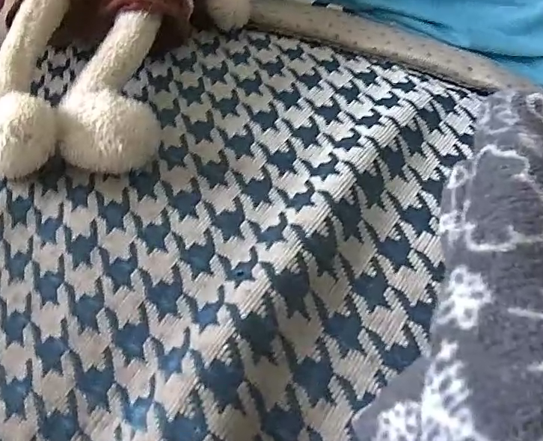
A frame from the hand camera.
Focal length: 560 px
Where along the depth axis is the spot at pixel (205, 99), counting from the camera (centimetres)? 29.8 cm
Where along the depth axis is the spot at pixel (455, 395), counting from the camera (centimetres)? 10.0 cm
Where along the depth axis is the spot at pixel (380, 101), counting from the camera (centimetres)? 28.9 cm
Where along the depth axis is the spot at pixel (452, 318), counting from the camera (centimetres)? 11.5 cm
Where along the depth axis is the spot at pixel (222, 208), counting from the camera (centimetres)? 24.3 cm
Where along the depth axis is the spot at pixel (319, 253), counting from the camera (centimetres)? 21.2 cm
How far does the spot at pixel (222, 208) sit from the spot at pixel (205, 99) (centimetres)? 8.3 cm
